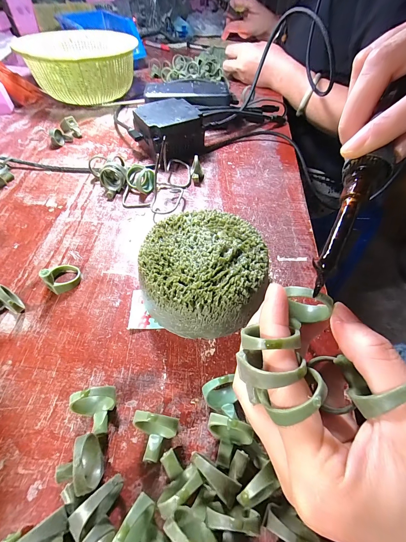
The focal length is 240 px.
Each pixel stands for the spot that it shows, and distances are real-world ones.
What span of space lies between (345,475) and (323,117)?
1.782ft

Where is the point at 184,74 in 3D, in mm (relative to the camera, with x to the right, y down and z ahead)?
(-36, -385, 480)

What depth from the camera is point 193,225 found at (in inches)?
8.20

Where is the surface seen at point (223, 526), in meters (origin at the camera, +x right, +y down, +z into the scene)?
(0.009, 0.116, 0.112)

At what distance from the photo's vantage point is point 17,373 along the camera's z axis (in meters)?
0.176

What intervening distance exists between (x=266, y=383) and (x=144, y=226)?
214mm

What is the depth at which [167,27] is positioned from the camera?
72.1 cm

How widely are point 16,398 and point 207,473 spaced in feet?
0.451

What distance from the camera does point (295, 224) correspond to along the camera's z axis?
27.1 centimetres

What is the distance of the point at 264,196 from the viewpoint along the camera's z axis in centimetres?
30.1

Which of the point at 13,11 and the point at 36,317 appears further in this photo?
the point at 13,11

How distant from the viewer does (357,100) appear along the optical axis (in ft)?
0.439

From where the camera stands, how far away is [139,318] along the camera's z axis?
0.202 meters

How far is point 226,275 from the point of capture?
17.7 cm

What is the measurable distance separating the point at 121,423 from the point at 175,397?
0.037 metres

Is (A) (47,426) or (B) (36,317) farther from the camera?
(B) (36,317)

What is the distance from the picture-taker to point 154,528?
12.6cm

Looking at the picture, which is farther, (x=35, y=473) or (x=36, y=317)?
(x=36, y=317)

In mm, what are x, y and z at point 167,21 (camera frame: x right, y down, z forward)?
(-103, -721, 706)

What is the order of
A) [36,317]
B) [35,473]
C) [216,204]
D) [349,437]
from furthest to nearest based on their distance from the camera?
[216,204] → [36,317] → [35,473] → [349,437]

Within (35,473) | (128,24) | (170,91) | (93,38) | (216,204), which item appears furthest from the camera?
(128,24)

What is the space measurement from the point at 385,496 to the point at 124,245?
0.242 meters

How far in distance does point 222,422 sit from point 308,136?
61.3 cm
